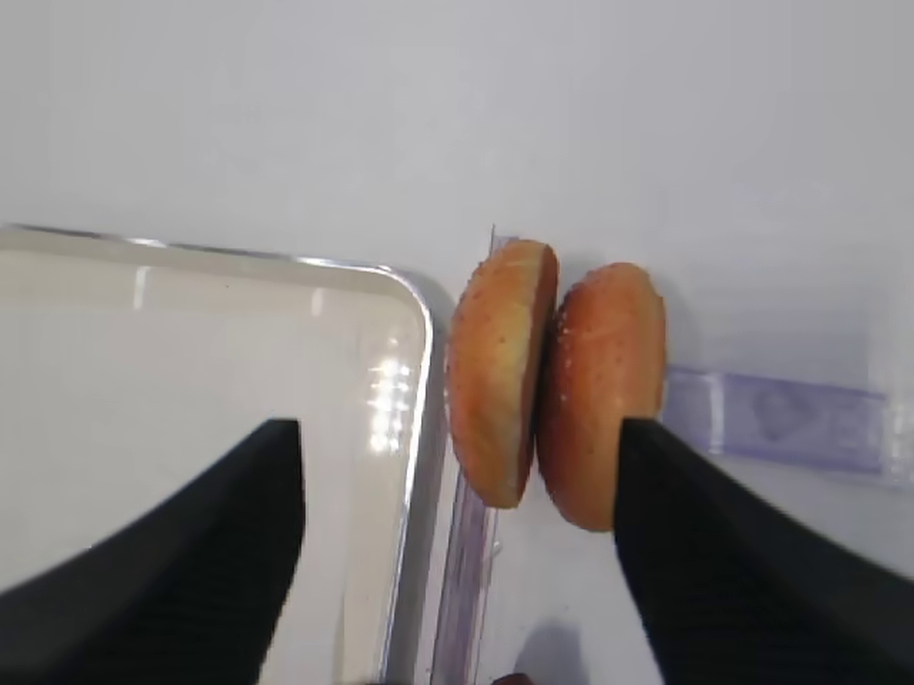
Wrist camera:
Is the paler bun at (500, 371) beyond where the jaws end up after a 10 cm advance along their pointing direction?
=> no
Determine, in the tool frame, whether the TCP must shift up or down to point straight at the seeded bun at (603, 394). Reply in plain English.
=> Move the gripper down.
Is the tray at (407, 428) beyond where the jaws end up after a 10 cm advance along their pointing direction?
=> yes
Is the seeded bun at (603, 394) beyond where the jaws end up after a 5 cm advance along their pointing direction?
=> yes
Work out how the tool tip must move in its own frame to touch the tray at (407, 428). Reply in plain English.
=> Go 2.2 cm left, 9.1 cm down and 16.6 cm forward.
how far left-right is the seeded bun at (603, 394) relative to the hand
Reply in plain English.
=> That's 4.3 cm right.
